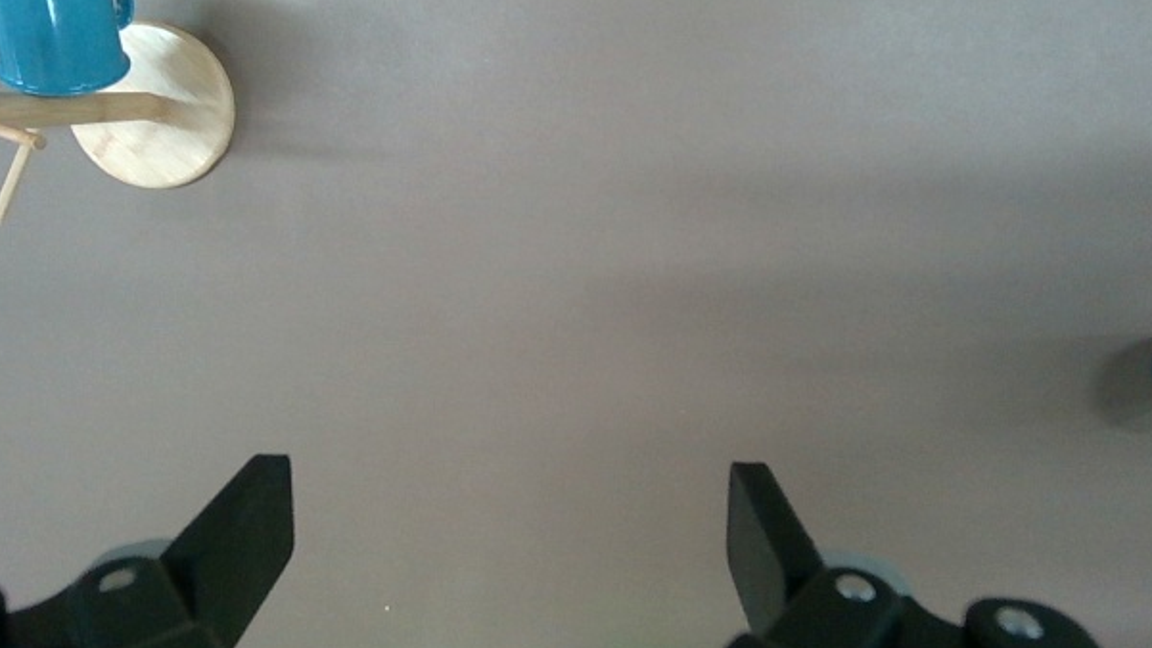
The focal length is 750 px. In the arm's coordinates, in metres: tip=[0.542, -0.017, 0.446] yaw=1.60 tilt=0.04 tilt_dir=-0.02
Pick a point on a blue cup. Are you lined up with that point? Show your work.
Blue cup: at (60, 8)
Going straight down, the gripper lands at: (547, 229)
Error right in the image ≈ -0.278 m
Error up in the image ≈ 0.157 m
Image right, in the arm's axes = (cos(yaw), sin(yaw)) = (cos(1.60), sin(1.60)) = (-0.029, 1.000)
Image up, in the arm's axes = (-sin(yaw), cos(yaw)) = (-1.000, -0.029)
Move = error right · image right + error up · image up = -0.278 · (-0.029, 1.000) + 0.157 · (-1.000, -0.029) = (-0.149, -0.283) m
Target = tip + move = (0.542, -0.017) + (-0.149, -0.283) = (0.393, -0.300) m
Distance to move = √((-0.149)² + (-0.283)²) = 0.320 m
Lined up (within 0.02 m)? 0.320 ≥ 0.02, so no
